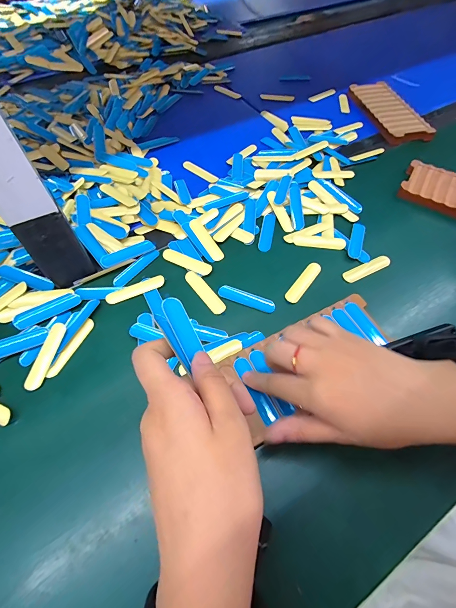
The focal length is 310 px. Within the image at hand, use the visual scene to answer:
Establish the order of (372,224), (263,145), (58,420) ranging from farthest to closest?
(263,145) > (372,224) > (58,420)

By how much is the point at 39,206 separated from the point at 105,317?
0.393 ft

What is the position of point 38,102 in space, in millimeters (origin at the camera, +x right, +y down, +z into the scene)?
(-338, -362, 541)

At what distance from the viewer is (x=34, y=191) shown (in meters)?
0.25

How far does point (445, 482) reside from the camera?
24.4cm

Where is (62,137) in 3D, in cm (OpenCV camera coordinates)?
(-25.2, -25.7, 46.6)

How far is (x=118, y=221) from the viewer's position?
0.37 meters

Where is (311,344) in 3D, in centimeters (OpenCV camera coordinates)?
(6.2, 2.9, 23.0)

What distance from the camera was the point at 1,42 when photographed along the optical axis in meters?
0.63

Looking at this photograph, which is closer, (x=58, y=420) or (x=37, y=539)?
(x=37, y=539)

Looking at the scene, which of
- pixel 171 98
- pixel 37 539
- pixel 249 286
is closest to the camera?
pixel 37 539

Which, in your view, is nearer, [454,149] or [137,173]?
[137,173]

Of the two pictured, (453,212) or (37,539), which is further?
(453,212)

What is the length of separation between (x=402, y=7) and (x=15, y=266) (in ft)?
4.81

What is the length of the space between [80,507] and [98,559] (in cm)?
3.7

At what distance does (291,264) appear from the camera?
35.4 cm

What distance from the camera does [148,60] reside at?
24.85 inches

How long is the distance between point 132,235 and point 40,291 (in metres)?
0.12

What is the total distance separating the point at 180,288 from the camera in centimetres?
34.0

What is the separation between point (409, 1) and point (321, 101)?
0.91 metres

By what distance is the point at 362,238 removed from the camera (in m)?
0.37

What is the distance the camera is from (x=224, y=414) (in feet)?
0.55

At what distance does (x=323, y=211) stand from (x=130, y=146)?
304mm
